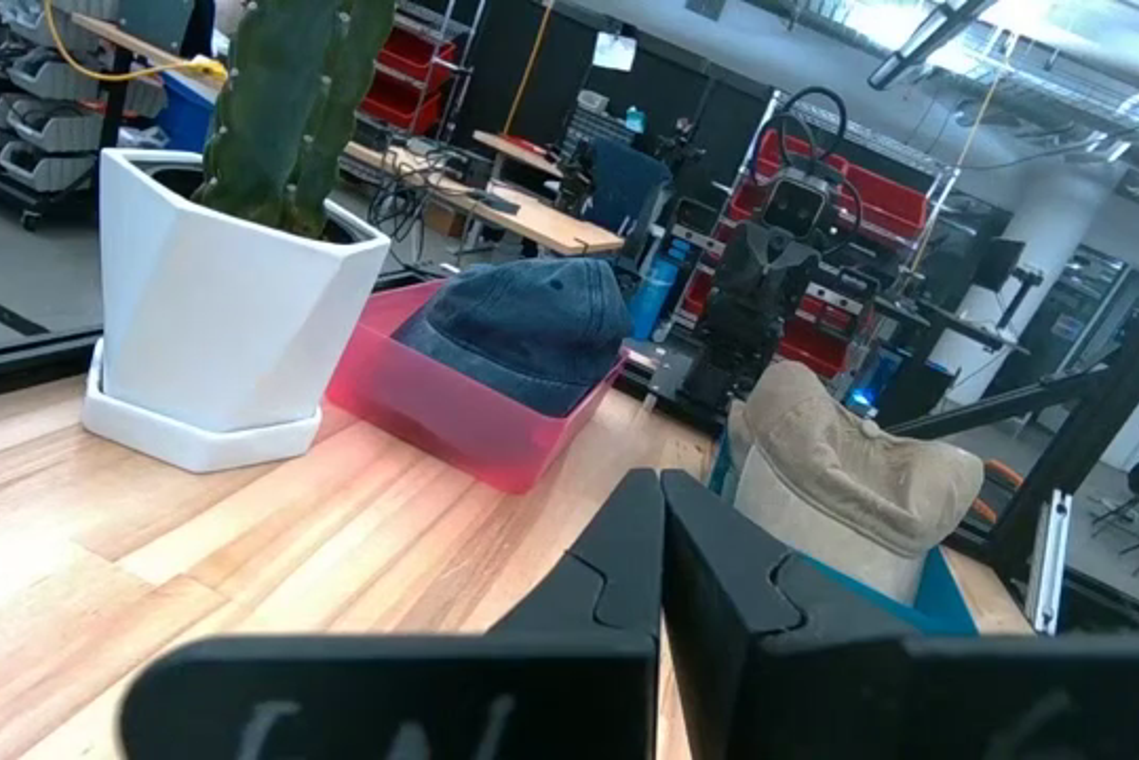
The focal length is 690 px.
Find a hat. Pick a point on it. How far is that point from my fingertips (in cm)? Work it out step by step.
Where the fingertips would meet: pixel (661, 505), depth ≈ 11.0 cm
Hat: pixel (524, 324), depth ≈ 52.4 cm
Ahead = object depth - fingertip depth = 52.4 - 11.0 = 41.4 cm
Right of the fingertips ≈ -6.7 cm
Down from the fingertips ≈ -6.6 cm
Total distance = √(ahead² + right² + down²) = √(41.4² + (-6.7)² + (-6.6)²) = 42.5 cm
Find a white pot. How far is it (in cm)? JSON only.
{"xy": [235, 296], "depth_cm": 34.2}
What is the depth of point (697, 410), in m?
0.769
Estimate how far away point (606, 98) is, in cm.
486.3
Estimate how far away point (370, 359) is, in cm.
47.9
